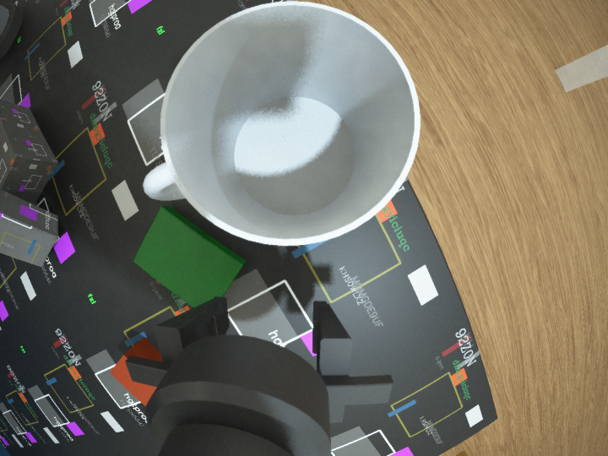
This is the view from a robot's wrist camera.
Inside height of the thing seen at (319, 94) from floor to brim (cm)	9.7 cm
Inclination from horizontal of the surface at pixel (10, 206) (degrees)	90 deg
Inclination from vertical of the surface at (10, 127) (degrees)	0 deg
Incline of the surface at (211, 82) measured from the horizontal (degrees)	89 deg
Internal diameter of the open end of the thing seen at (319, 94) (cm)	9.2 cm
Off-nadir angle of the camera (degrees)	5 deg
